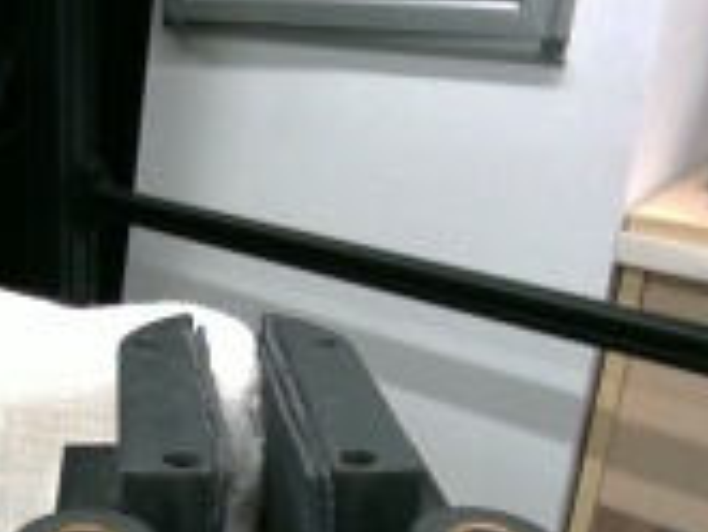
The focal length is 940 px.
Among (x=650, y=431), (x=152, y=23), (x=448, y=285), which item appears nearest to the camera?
(x=448, y=285)

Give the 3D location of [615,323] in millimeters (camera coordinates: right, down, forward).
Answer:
(242, 58, 967)

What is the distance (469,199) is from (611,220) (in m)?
0.18

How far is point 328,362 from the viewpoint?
0.10 metres

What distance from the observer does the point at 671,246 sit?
1.22 metres

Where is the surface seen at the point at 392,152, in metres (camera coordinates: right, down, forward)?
(0.047, -0.158, 1.369)

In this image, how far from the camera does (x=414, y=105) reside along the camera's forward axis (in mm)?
1342

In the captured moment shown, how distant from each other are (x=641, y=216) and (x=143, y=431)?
1.23 meters

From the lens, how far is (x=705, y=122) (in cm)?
150.2

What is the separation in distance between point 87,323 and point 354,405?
4.9 cm

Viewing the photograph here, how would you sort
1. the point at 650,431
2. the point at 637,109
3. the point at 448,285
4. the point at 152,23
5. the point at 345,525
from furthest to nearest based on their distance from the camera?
the point at 152,23
the point at 650,431
the point at 637,109
the point at 448,285
the point at 345,525

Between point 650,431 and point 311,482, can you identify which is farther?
point 650,431

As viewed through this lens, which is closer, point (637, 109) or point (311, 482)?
point (311, 482)

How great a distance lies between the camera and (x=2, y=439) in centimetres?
12.3

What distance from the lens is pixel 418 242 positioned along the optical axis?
54.21 inches

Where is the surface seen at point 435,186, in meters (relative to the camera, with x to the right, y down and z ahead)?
(0.104, -0.107, 1.349)

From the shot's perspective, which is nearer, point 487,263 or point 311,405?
point 311,405

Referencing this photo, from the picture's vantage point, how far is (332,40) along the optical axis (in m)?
1.38

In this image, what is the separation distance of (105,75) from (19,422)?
4.497ft

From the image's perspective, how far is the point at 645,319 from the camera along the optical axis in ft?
3.15

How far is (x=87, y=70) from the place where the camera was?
128.7 cm

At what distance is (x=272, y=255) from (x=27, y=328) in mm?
1037

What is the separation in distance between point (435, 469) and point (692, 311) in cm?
43.9
